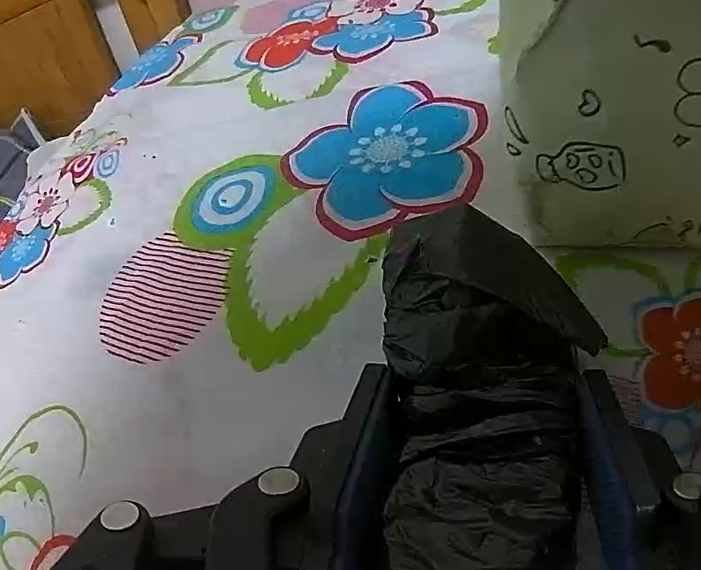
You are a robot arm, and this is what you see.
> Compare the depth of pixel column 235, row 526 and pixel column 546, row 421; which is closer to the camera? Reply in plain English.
Pixel column 235, row 526 is in front.
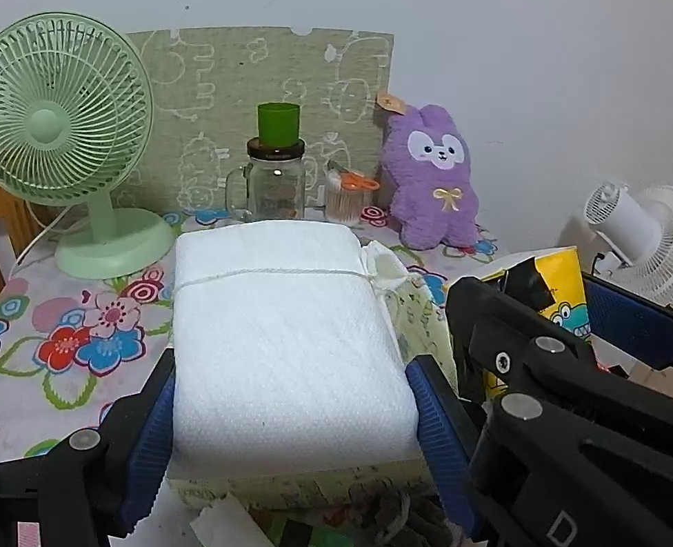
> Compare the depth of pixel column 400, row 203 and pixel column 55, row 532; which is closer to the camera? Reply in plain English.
Pixel column 55, row 532 is in front.
